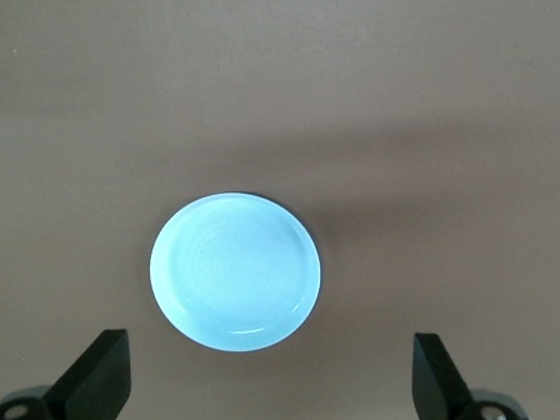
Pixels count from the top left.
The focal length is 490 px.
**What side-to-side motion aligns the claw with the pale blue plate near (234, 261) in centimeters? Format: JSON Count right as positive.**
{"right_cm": -6.8}

